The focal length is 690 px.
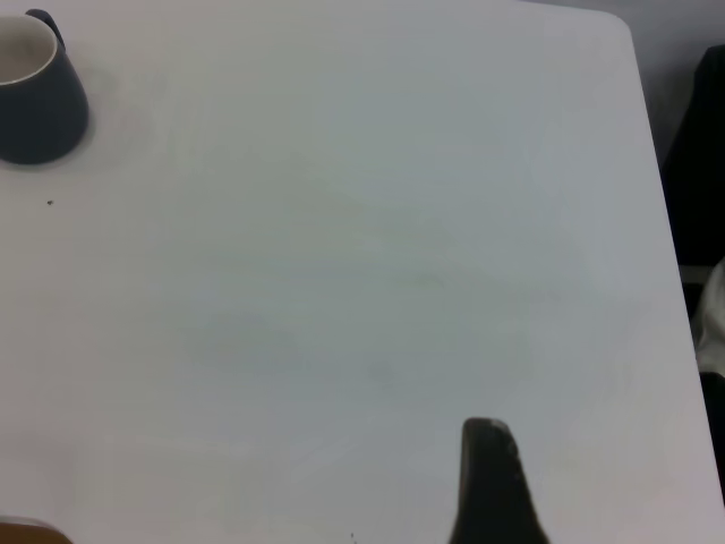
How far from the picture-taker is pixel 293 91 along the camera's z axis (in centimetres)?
63.5

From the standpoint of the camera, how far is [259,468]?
463 mm

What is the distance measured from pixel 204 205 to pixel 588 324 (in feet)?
1.05

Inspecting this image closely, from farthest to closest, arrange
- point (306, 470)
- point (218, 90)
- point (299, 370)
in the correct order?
point (218, 90) → point (299, 370) → point (306, 470)

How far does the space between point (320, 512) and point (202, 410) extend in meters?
0.11

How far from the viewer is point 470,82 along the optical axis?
0.66 m

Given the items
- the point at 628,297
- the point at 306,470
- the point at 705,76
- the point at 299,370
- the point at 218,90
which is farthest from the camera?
the point at 705,76

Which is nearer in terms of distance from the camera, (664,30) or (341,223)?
(341,223)

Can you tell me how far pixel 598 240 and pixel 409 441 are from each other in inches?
9.44

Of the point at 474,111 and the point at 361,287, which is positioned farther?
the point at 474,111

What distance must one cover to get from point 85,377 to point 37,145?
19.9cm

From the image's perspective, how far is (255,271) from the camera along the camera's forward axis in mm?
538

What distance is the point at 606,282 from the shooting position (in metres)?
0.56

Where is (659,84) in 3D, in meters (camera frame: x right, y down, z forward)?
(0.359, -0.229, 0.823)

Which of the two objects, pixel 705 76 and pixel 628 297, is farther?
pixel 705 76

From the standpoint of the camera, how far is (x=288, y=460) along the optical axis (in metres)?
0.47

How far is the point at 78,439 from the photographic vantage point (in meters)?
0.47

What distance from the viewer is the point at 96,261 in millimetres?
532

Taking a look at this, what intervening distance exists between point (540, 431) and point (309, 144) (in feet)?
1.00

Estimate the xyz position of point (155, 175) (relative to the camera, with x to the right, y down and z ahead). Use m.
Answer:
(-0.167, -0.086, 0.576)

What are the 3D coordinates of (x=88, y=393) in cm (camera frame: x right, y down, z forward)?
(-18.5, 8.0, 48.0)

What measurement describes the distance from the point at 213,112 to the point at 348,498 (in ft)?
1.16

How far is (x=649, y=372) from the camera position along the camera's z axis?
1.706 feet
